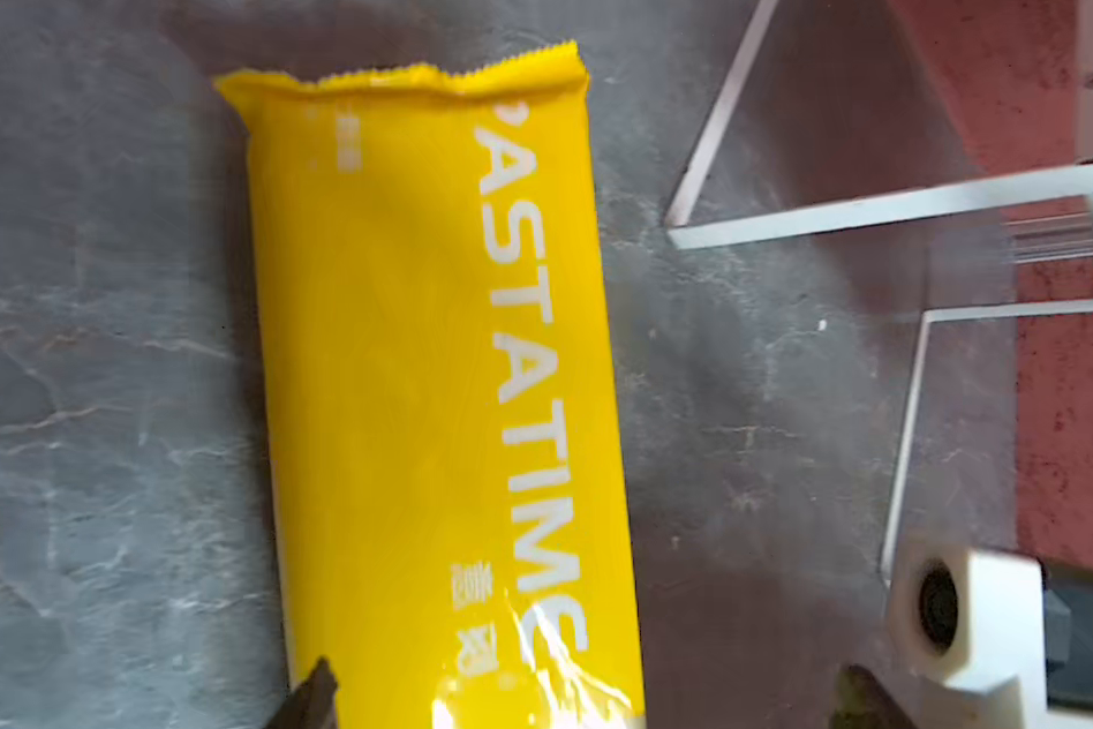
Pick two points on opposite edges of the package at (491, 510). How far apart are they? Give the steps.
Actual size ≈ 7.8 cm
Endpoints: (278, 531), (624, 498)
Size in the image = √((624 - 278)² + (531 - 498)²) = 348 px
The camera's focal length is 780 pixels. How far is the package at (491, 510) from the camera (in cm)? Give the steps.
Distance from the camera = focal length × actual size / size in the image = 780 × 7.8 / 348 = 17.5 cm
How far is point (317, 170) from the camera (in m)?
0.170
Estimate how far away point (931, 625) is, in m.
0.203
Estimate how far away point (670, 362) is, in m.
0.327
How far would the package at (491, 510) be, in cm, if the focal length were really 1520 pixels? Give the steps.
Distance from the camera = focal length × actual size / size in the image = 1520 × 7.8 / 348 = 34.1 cm
